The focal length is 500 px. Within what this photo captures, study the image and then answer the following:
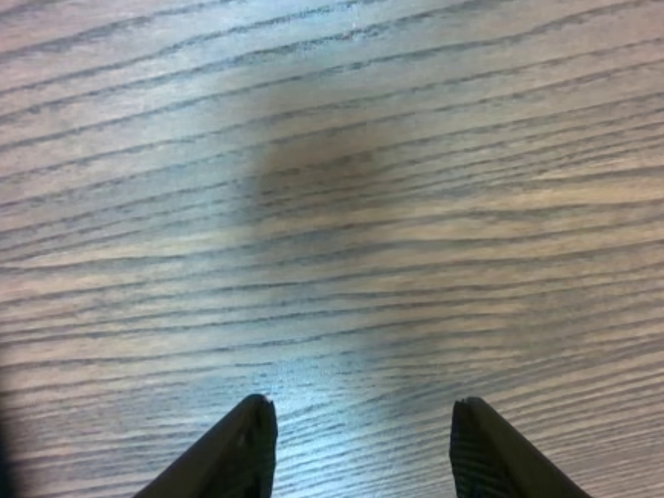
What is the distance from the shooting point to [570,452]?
0.201m

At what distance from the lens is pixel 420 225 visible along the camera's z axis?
0.557 feet

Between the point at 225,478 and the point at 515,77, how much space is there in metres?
0.144

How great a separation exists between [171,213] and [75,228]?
3.1 centimetres

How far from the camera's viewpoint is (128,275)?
17.1 centimetres

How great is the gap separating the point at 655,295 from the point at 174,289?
17.8 cm

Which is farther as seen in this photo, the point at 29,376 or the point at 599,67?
the point at 29,376

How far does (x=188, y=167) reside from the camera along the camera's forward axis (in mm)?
161

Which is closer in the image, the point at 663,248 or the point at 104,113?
the point at 104,113

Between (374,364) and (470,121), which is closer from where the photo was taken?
(470,121)

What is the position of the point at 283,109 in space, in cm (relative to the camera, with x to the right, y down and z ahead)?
(-1.5, -4.4, 15.7)

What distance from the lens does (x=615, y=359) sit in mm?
189

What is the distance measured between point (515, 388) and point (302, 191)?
113mm

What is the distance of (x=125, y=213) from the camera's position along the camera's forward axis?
165mm

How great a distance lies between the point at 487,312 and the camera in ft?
0.592

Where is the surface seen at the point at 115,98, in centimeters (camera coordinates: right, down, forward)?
(-6.6, -4.6, 15.4)

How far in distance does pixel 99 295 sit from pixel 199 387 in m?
0.047

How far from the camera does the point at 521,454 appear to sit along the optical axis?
6.7cm

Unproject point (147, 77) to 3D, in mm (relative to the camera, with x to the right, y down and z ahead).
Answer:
(-56, -52, 153)

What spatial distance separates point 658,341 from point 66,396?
0.736 ft

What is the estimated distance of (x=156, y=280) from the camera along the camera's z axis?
0.563 feet
